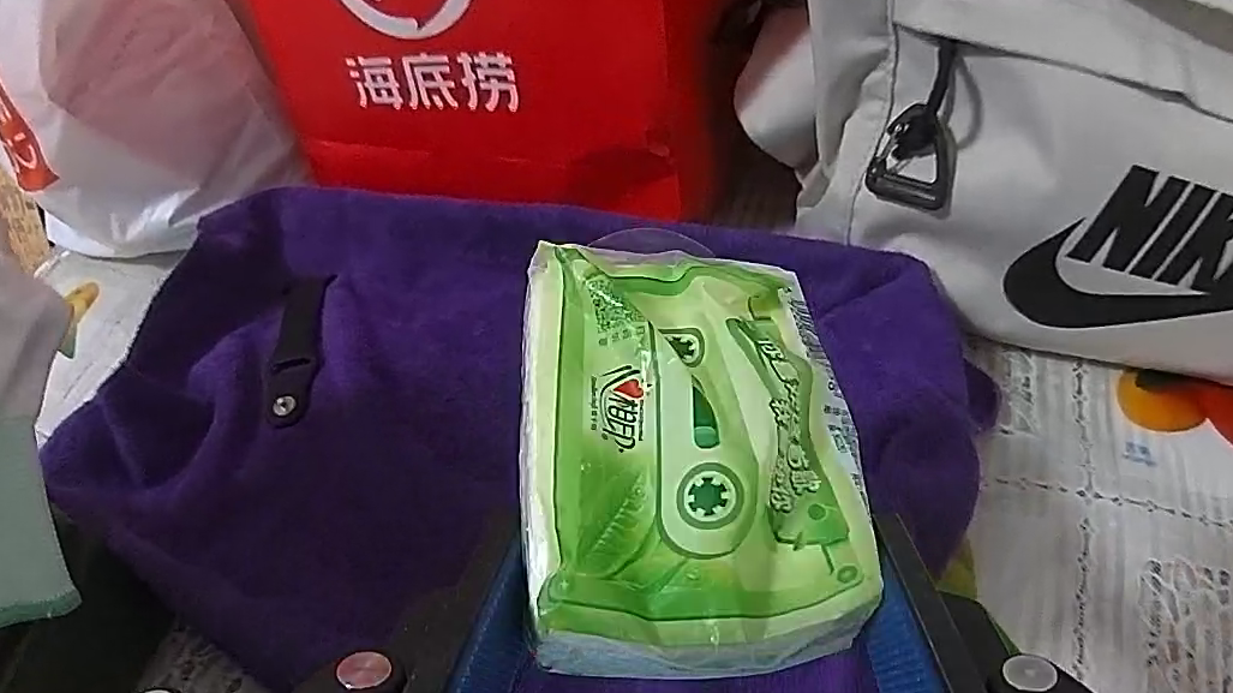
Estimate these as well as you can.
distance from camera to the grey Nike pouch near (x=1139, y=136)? 22 cm
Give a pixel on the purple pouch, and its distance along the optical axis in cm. (x=299, y=437), 27 cm
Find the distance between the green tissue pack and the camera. 11 cm
